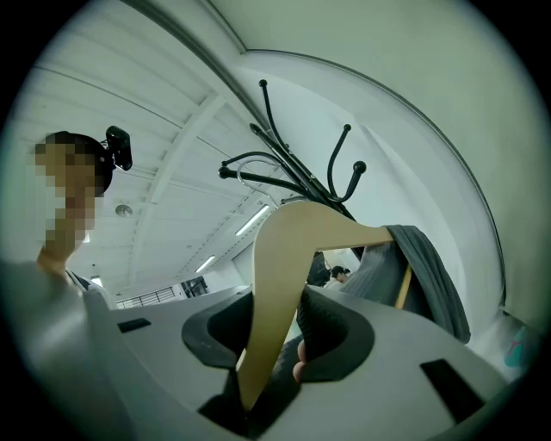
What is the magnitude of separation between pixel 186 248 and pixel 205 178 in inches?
92.62

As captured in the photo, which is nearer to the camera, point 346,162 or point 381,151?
point 381,151

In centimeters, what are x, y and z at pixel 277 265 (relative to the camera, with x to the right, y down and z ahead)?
(0.0, 3.5, 9.7)

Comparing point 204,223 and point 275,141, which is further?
point 204,223

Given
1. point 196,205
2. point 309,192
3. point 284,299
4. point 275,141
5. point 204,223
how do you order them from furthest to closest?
1. point 204,223
2. point 196,205
3. point 275,141
4. point 309,192
5. point 284,299

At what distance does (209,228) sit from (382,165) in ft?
11.251

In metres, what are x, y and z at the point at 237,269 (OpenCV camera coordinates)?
(-1.665, 2.023, 5.123)

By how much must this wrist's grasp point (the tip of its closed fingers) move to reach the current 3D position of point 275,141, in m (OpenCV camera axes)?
(0.004, -0.288, 0.245)

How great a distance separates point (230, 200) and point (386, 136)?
8.953ft

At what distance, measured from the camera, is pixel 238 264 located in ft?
16.813

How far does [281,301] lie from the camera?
0.093 metres

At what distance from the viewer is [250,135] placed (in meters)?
1.597

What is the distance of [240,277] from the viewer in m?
5.010

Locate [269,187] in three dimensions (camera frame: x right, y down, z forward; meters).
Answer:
(-0.157, -0.736, 2.805)

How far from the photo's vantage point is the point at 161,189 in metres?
1.193

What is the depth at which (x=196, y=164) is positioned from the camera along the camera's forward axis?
1476 mm

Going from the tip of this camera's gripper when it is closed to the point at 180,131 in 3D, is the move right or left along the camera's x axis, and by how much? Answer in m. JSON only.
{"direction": "left", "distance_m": 0.981}

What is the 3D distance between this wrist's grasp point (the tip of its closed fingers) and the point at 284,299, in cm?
2.0

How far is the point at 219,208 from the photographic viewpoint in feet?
8.652

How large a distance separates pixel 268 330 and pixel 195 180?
2.085 meters

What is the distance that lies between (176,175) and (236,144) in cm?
89.3

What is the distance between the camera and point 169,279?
3.613 metres

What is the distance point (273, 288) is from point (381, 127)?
1.532 ft

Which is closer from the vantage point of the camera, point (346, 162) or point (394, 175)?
point (394, 175)

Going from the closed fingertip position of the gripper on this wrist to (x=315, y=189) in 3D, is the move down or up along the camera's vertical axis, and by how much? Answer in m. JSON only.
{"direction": "up", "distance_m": 0.124}

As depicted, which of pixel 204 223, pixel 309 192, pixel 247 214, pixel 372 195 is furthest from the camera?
pixel 247 214

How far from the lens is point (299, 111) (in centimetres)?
56.2
